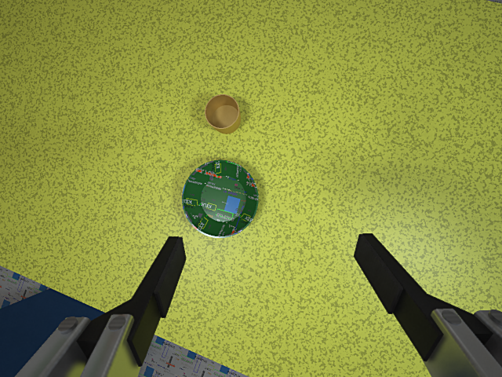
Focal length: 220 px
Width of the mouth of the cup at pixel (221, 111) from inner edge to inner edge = 6.0 cm
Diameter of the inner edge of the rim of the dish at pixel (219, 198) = 13.7 cm
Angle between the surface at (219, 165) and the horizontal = 52 deg
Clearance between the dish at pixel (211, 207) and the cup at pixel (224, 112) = 5.4 cm
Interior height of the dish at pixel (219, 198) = 3.0 cm
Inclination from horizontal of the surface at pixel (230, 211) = 0 deg
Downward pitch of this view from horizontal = 84 deg
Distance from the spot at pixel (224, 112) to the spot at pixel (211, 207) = 18.9 cm
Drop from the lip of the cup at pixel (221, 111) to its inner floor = 3.7 cm
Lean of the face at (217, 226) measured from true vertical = 40 deg
